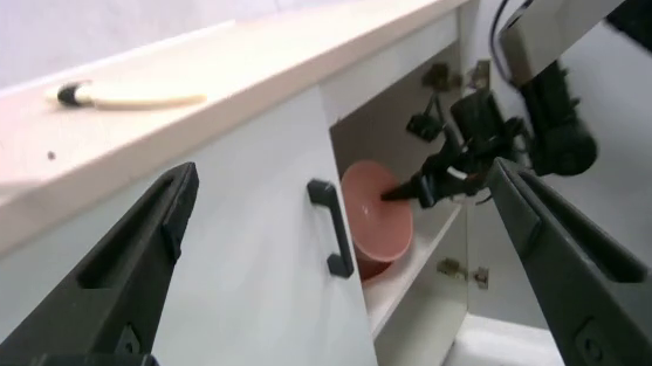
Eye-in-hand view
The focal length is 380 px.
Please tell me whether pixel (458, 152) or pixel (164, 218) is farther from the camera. pixel (458, 152)
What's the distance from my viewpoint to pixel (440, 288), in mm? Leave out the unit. 842
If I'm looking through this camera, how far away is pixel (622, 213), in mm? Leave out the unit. 606
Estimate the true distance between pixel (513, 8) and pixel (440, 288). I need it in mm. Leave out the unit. 559
